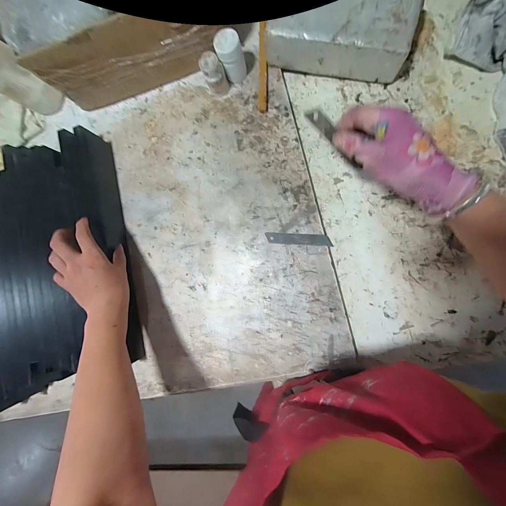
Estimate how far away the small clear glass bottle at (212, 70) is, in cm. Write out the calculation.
Edge pixels: (204, 52), (223, 95)
True size ≈ 7.6 cm
Size in pixels = √((223 − 204)² + (95 − 52)²) = 47 px
Focal length ≈ 250 px
Depth = focal length × true size / size in pixels = 250 × 7.6 / 47 = 40.4 cm
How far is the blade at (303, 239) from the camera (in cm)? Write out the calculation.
Edge pixels: (266, 237), (330, 241)
True size ≈ 10.2 cm
Size in pixels = √((330 − 266)² + (241 − 237)²) = 64 px
Depth = focal length × true size / size in pixels = 250 × 10.2 / 64 = 39.8 cm
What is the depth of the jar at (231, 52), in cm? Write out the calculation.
Edge pixels: (222, 28), (239, 83)
True size ≈ 9.0 cm
Size in pixels = √((239 − 222)² + (83 − 28)²) = 58 px
Depth = focal length × true size / size in pixels = 250 × 9.0 / 58 = 38.8 cm
